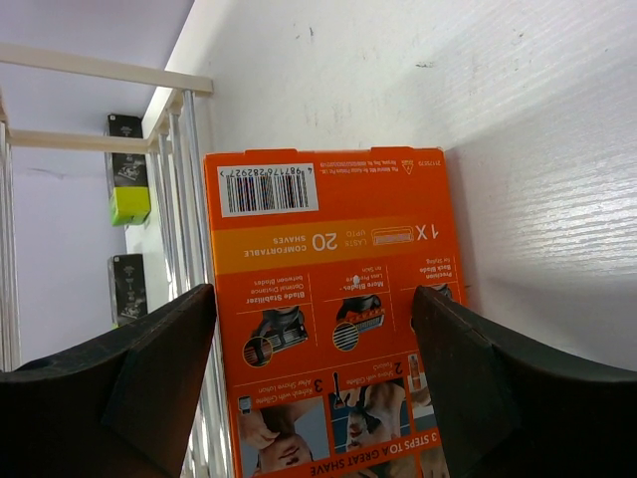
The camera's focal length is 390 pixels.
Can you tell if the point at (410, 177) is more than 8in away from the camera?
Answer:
nope
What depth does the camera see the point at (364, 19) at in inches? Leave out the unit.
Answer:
8.1
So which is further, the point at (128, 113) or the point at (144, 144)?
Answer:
point at (128, 113)
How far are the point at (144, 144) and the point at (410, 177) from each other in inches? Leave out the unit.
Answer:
18.5
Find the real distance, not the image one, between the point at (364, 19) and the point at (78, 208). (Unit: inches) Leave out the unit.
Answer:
37.7
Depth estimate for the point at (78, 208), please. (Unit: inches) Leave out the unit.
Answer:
37.3
